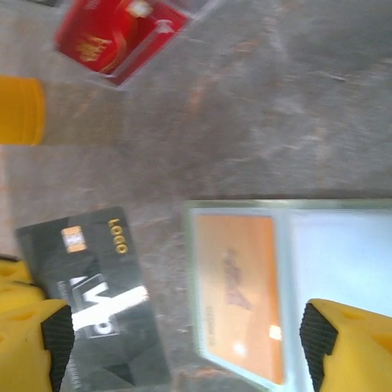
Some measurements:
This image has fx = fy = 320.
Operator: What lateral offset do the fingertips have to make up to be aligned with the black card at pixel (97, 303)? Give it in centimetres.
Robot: left 4.0
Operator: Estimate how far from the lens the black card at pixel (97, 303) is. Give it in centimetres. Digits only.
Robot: 14.3
